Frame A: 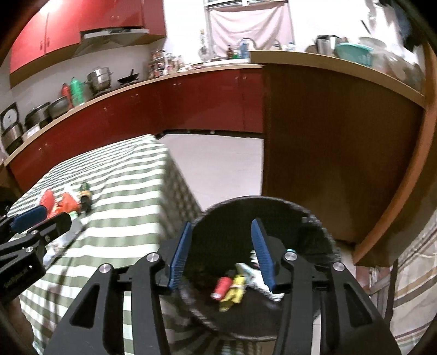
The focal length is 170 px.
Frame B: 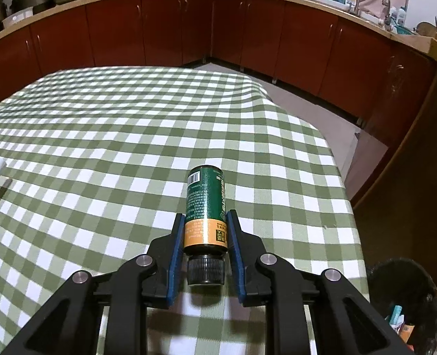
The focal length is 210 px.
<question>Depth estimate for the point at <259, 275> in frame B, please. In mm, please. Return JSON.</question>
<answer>{"estimate_mm": 74}</answer>
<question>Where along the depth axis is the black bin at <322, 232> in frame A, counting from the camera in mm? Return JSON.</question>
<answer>{"estimate_mm": 211}</answer>
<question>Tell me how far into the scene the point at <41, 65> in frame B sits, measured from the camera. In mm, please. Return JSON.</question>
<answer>{"estimate_mm": 725}</answer>
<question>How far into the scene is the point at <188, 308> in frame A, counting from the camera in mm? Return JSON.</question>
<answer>{"estimate_mm": 155}</answer>
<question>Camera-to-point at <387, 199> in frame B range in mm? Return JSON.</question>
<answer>{"estimate_mm": 439}</answer>
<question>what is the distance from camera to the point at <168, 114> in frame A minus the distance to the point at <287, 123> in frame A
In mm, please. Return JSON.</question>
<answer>{"estimate_mm": 1425}</answer>
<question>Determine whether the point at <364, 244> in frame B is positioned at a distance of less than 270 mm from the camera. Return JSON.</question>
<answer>{"estimate": false}</answer>
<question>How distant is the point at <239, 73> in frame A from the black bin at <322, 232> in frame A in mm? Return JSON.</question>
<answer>{"estimate_mm": 1549}</answer>
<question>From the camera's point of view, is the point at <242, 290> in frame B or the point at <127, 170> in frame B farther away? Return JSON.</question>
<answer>{"estimate": "point at <127, 170> in frame B"}</answer>
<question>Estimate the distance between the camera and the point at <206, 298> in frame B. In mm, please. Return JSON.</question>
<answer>{"estimate_mm": 116}</answer>
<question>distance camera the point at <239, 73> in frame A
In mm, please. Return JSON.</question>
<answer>{"estimate_mm": 1303}</answer>
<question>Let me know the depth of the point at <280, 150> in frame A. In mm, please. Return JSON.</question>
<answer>{"estimate_mm": 508}</answer>
